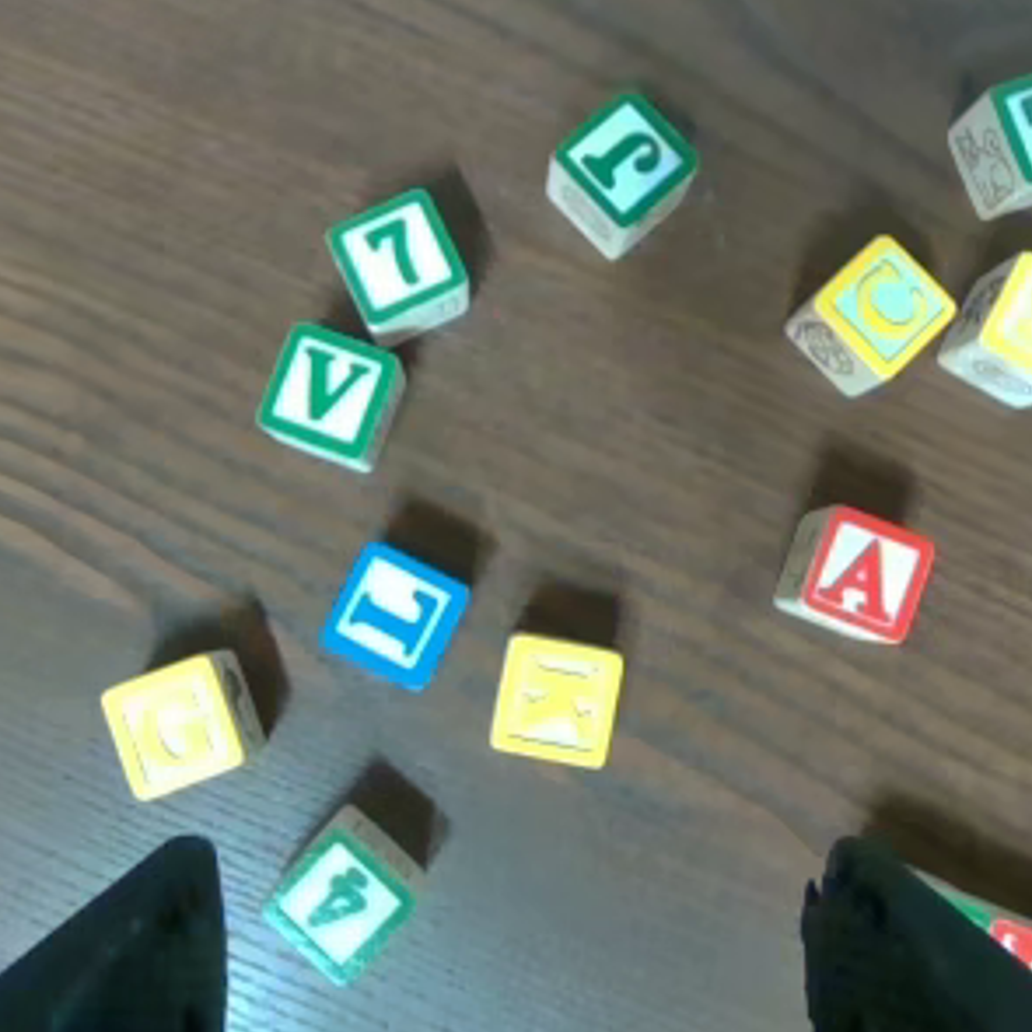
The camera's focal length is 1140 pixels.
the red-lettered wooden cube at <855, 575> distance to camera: 300 mm.
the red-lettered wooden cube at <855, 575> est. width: 34 mm.
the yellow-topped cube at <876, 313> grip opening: 38 mm.
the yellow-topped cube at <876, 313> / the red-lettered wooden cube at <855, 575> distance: 71 mm.
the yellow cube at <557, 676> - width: 30 mm.
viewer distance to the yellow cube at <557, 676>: 296 mm.
